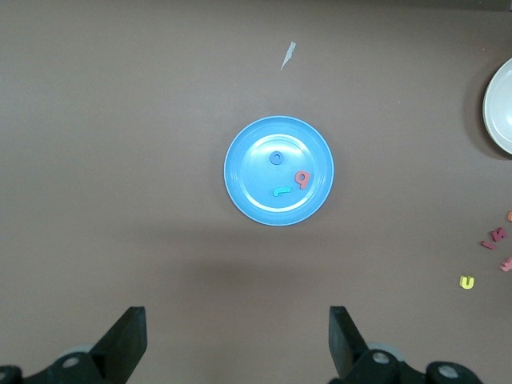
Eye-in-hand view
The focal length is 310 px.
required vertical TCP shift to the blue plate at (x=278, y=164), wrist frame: 83 mm up
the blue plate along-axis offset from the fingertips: 421 mm
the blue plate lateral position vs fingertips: 46 mm right
